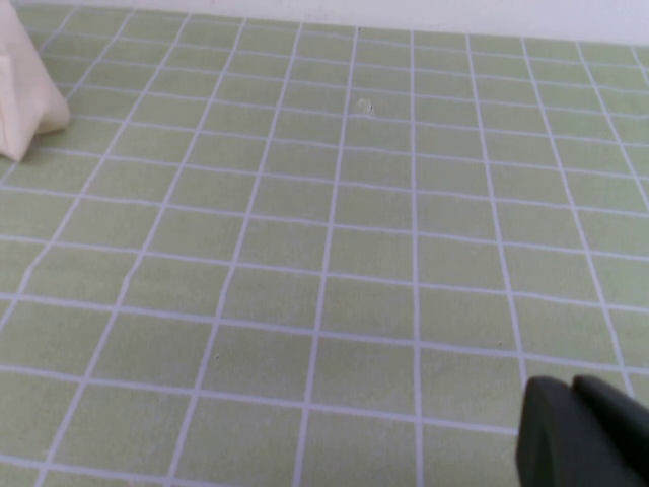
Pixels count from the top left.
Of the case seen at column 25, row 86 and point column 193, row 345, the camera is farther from the case seen at column 25, row 86.
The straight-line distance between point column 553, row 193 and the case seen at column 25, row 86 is 355 millimetres.
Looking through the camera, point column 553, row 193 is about 429 millimetres away.
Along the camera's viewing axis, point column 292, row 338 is 319 millimetres out.
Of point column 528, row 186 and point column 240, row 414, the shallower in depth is point column 240, row 414.
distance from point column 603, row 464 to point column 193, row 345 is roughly 250 millimetres
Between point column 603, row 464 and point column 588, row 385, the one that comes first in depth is point column 603, row 464.
